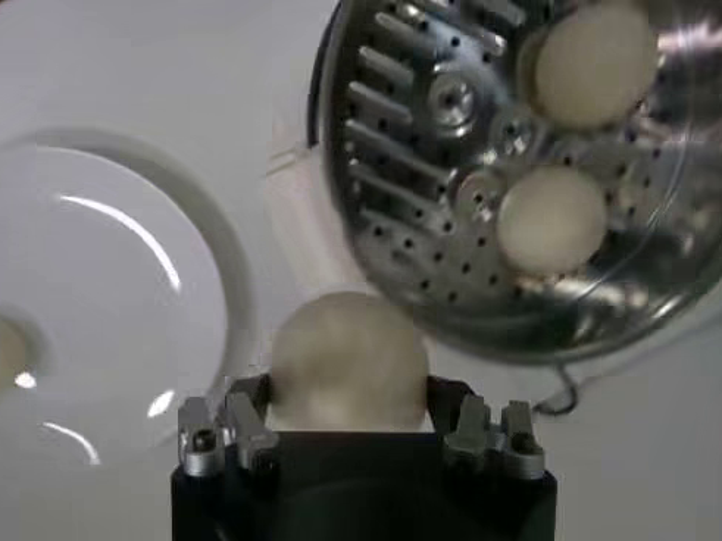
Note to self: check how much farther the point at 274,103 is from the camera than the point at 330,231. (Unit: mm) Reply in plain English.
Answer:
Around 171 millimeters, I think.
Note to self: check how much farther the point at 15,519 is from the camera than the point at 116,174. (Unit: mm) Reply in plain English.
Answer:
Around 70 millimeters, I think.
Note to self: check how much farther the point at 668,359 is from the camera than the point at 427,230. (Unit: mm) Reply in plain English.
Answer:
Around 242 millimeters, I think.
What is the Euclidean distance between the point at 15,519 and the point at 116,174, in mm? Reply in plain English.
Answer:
It comes to 398 millimeters.
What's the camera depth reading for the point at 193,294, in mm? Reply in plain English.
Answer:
Somewhere near 468 millimeters.
